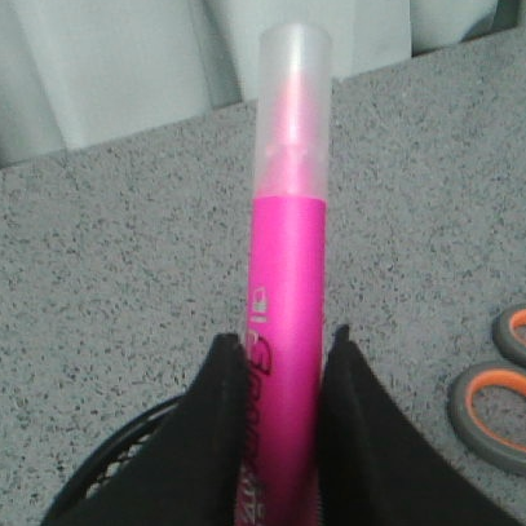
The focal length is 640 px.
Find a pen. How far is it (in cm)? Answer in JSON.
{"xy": [277, 504], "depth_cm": 9.6}
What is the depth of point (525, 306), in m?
0.279
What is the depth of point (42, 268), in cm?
30.9
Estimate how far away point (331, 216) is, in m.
0.334
